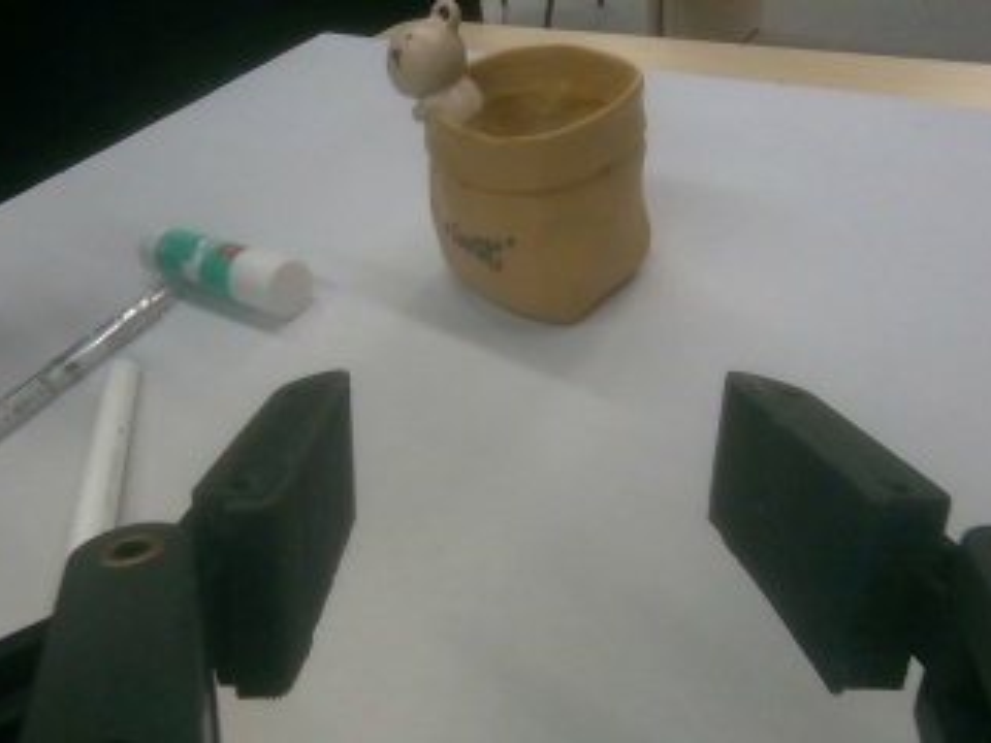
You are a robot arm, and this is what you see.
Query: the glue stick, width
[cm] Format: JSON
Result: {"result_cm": 2.2}
